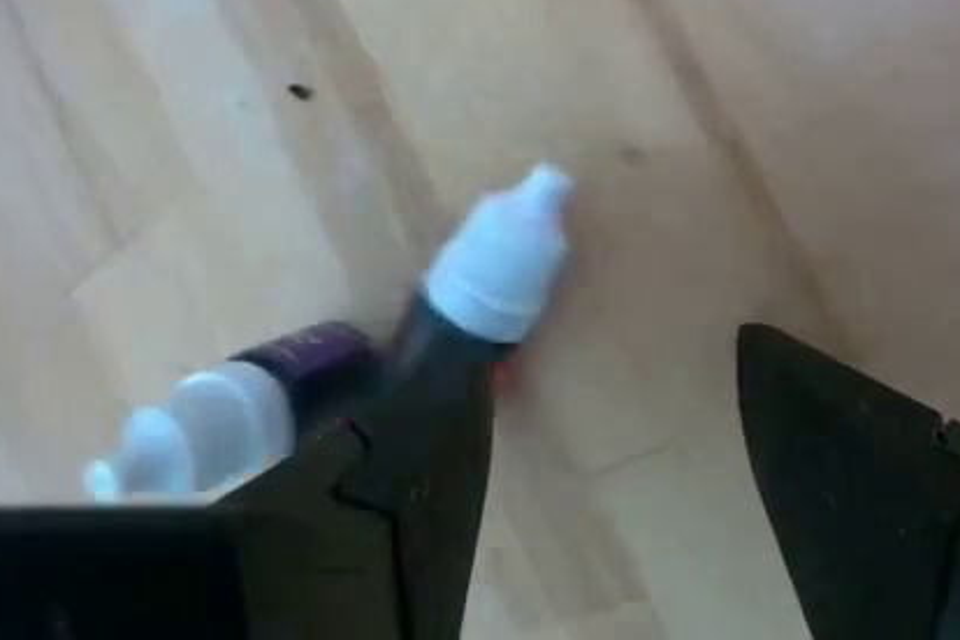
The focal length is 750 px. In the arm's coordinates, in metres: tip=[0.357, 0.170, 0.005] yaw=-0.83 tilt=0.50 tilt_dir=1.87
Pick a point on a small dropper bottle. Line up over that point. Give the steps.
Small dropper bottle: pixel (471, 291)
Spot straight below the gripper: (628, 344)
Error right in the image ≈ -0.019 m
Error up in the image ≈ 0.009 m
Image right, in the arm's axes = (cos(yaw), sin(yaw)) = (cos(-0.83), sin(-0.83)) = (0.675, -0.738)
Image up, in the arm's axes = (-sin(yaw), cos(yaw)) = (0.738, 0.675)
Move = error right * image right + error up * image up = -0.019 * (0.675, -0.738) + 0.009 * (0.738, 0.675) = (-0.006, 0.020) m
Goal = tip + move = (0.357, 0.170) + (-0.006, 0.020) = (0.351, 0.190) m
Distance to move = sqrt((-0.006)^2 + 0.020^2) = 0.021 m
Lined up before the move (within 0.02 m)? 0.021 >= 0.02, so no
